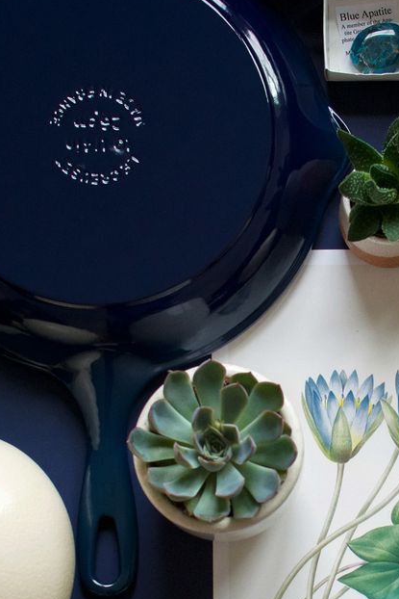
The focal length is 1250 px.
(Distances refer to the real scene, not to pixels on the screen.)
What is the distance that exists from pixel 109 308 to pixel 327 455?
0.22 metres

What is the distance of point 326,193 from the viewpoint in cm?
107

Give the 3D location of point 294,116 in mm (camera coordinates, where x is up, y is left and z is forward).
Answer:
(155, -80, 1062)

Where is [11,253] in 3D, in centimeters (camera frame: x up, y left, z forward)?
(4, 16, 104)

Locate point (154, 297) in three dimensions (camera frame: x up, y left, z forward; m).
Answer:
(0.00, 0.04, 1.04)

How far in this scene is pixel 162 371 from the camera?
1.05 m

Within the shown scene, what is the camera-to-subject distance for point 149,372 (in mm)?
1048

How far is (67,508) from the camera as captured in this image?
1.05 metres

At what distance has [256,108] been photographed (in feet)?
3.46

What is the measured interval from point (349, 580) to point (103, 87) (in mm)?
462

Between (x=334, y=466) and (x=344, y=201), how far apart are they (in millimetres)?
221

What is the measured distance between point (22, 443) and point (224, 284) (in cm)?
22

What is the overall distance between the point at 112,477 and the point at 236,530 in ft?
0.42

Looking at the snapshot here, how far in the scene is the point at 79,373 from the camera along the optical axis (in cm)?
105

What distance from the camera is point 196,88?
1056 mm

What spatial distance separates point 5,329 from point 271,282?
228mm

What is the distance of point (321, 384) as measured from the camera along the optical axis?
1058 mm

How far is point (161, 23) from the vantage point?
106 centimetres
